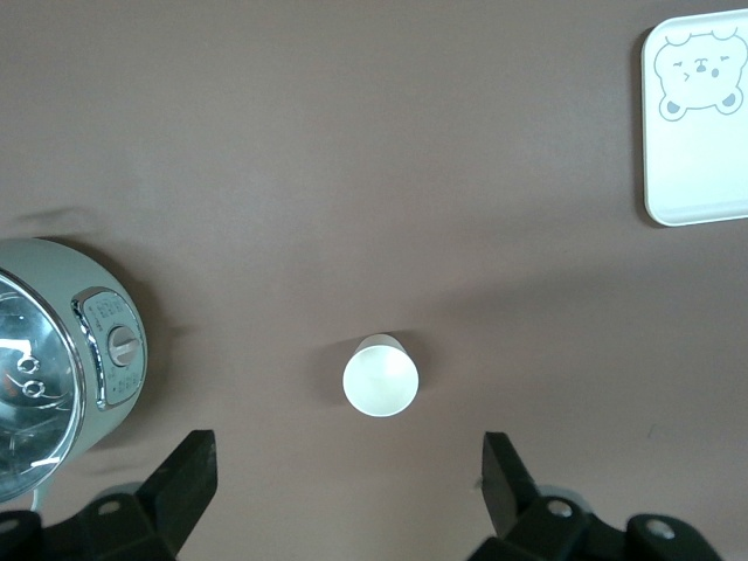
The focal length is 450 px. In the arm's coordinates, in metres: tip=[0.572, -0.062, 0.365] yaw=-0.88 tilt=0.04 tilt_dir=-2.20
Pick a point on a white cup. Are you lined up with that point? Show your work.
White cup: at (380, 376)
Where the gripper would land: (366, 300)
Error right in the image ≈ 0.014 m
Error up in the image ≈ -0.066 m
Image right, in the arm's axes = (cos(yaw), sin(yaw)) = (cos(-0.88), sin(-0.88)) = (0.637, -0.771)
Image up, in the arm's axes = (-sin(yaw), cos(yaw)) = (0.771, 0.637)
Move = error right × image right + error up × image up = 0.014 × (0.637, -0.771) + (-0.066) × (0.771, 0.637) = (-0.042, -0.053) m
Target = tip + move = (0.572, -0.062) + (-0.042, -0.053) = (0.530, -0.115) m
Distance to move = √((-0.042)² + (-0.053)²) = 0.068 m
Lined up (within 0.02 m)? 0.068 ≥ 0.02, so no
